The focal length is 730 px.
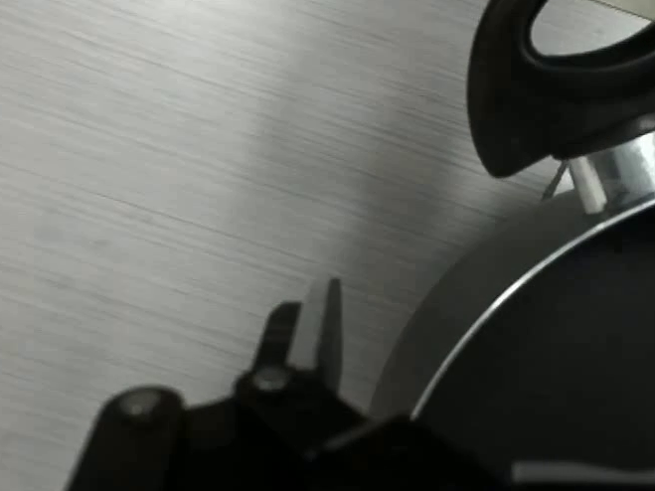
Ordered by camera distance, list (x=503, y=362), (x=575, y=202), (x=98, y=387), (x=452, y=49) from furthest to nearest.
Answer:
(x=98, y=387) > (x=452, y=49) > (x=503, y=362) > (x=575, y=202)

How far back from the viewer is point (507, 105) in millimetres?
180

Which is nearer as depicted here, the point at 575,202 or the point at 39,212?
the point at 575,202

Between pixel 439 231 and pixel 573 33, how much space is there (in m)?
0.098

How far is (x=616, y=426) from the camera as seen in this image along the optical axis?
28.0 cm

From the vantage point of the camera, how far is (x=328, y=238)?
0.302 meters

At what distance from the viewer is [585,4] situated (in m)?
0.287

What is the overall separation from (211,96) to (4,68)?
0.268 ft

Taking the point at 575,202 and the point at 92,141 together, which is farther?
the point at 92,141

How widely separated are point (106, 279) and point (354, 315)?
0.334 ft

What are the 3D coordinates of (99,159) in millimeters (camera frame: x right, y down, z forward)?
(-91, -35, 304)

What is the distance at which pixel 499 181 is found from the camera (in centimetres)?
29.6

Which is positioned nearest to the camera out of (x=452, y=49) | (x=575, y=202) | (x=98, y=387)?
(x=575, y=202)

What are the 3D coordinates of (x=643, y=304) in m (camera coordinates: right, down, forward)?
(0.120, 0.023, 0.267)

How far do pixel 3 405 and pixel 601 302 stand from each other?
0.244 meters

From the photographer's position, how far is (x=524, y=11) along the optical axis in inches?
6.81

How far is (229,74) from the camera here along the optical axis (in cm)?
29.8

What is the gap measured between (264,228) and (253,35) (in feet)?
0.256

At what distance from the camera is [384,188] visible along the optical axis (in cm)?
29.9

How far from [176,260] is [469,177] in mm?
125

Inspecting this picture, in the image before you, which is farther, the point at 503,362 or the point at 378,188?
the point at 378,188

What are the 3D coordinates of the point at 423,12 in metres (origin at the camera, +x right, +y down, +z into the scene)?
(0.039, -0.095, 0.291)

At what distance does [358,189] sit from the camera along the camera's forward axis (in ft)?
0.982
